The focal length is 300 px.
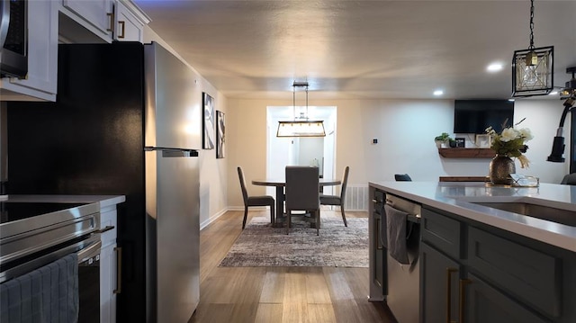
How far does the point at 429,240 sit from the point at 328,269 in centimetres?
174

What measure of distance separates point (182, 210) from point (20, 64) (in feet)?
3.45

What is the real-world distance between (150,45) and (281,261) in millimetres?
2447

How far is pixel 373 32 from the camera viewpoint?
2.89 m

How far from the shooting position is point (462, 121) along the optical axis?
243 inches

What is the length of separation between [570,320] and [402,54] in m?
3.34

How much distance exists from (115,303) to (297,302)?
1.31 metres

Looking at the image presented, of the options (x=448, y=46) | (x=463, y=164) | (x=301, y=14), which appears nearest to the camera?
(x=301, y=14)

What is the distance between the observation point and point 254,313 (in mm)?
2160

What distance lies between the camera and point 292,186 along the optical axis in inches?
164

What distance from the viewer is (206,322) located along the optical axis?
6.69 feet

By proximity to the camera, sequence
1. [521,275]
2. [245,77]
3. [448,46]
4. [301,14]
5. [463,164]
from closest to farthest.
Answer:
[521,275] → [301,14] → [448,46] → [245,77] → [463,164]

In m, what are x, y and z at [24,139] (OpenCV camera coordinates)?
(-1.31, -0.11, 1.50)

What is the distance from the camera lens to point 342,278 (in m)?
2.78

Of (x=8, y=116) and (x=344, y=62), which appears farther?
(x=344, y=62)

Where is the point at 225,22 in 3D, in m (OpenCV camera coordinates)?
(-0.55, -1.23, 2.66)

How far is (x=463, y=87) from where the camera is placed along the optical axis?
522cm

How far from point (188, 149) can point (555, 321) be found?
72.0 inches

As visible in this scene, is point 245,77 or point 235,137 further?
point 235,137

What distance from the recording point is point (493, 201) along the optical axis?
1480mm

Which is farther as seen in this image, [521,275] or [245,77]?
[245,77]

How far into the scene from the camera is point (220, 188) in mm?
5887

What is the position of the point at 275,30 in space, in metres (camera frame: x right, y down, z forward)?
(-0.11, -1.23, 2.83)
